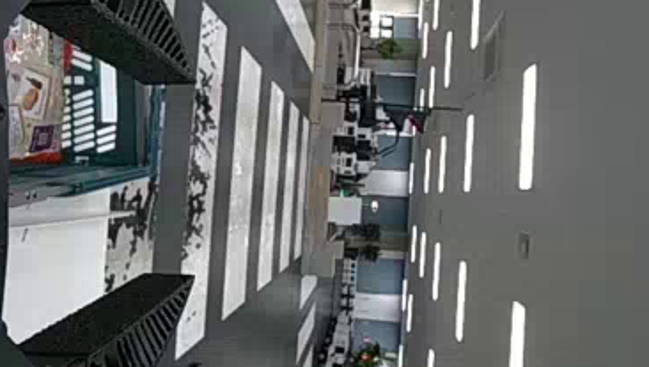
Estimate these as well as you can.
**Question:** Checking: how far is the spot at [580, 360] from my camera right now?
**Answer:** Approx. 270.6 cm

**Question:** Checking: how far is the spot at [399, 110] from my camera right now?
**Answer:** Approx. 635.3 cm

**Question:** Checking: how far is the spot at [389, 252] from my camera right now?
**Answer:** Approx. 1560.0 cm

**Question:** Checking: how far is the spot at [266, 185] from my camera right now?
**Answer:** Approx. 415.9 cm

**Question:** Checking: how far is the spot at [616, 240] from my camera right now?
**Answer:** Approx. 240.6 cm

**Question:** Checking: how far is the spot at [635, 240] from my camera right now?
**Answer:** Approx. 222.4 cm

